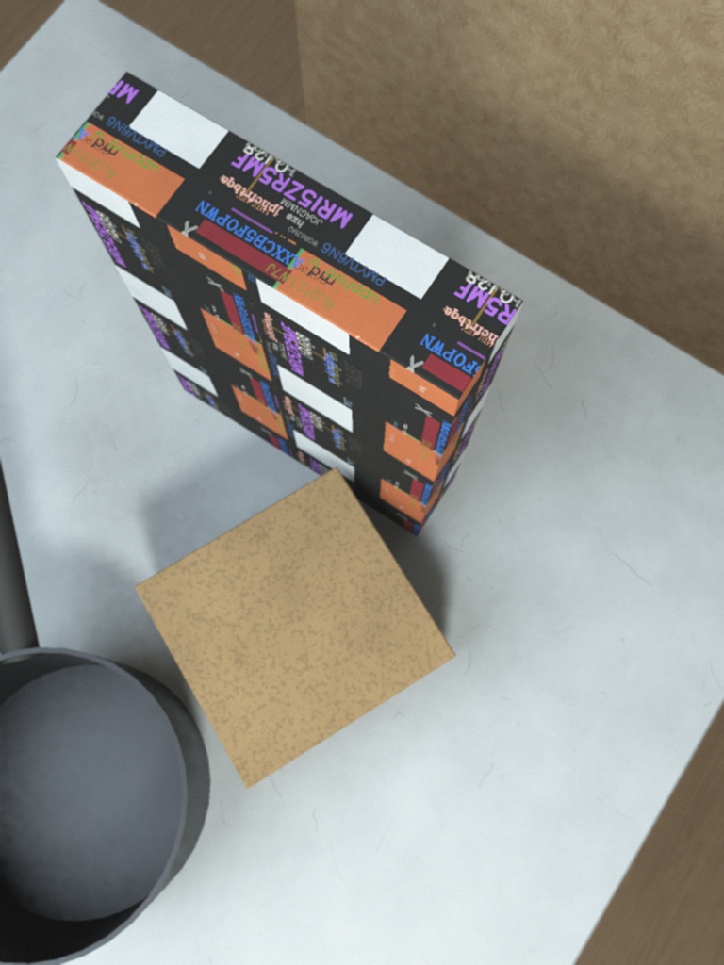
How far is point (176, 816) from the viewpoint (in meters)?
0.589

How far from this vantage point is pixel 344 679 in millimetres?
532

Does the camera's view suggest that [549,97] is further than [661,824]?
No

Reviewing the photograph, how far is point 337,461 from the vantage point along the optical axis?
0.577m

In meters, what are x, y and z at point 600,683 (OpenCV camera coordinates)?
(0.161, 0.136, 0.613)

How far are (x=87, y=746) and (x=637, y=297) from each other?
2.970ft

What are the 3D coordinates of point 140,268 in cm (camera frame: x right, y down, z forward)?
(-11.1, -10.8, 45.6)

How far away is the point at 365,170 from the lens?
0.710 meters

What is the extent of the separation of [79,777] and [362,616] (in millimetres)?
224

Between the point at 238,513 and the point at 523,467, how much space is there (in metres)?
0.205

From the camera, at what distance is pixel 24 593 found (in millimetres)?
535

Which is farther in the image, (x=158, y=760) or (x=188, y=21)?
(x=188, y=21)

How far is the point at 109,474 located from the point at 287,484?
127mm

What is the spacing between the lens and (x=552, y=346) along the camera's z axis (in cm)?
67.3

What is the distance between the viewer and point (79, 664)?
23.89 inches

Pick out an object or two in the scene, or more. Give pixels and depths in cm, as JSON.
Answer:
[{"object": "box", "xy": [293, 626], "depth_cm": 54.0}]

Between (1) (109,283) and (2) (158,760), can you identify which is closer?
(2) (158,760)

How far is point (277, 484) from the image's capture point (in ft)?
2.124
